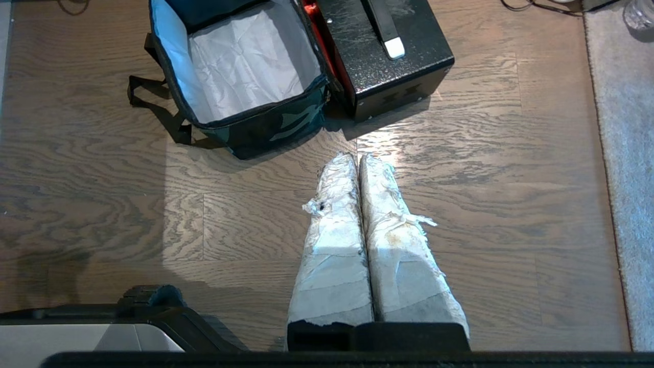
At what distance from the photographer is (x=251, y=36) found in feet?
2.15

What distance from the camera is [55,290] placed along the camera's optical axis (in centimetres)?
60.9

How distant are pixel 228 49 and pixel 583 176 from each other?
0.72 metres

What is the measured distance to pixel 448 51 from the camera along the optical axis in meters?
0.51

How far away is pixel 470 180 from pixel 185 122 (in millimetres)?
555

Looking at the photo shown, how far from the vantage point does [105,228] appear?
2.038 feet

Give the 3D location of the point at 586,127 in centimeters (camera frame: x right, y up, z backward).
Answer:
(47.9, 10.4, -60.3)

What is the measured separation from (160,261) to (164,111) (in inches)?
11.47

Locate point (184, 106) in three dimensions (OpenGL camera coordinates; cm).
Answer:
(-21.9, 11.6, -49.4)

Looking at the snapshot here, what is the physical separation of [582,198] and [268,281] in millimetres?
591

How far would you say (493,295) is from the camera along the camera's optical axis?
22.73 inches

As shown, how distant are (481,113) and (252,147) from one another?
0.43 metres

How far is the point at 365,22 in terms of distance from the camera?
52.7 cm

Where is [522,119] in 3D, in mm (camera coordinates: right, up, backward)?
(365, 120, -613)

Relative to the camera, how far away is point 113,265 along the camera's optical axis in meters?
0.61

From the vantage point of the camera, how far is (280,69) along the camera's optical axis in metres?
0.66

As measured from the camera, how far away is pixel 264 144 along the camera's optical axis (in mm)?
597

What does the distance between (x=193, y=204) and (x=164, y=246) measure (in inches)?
3.74
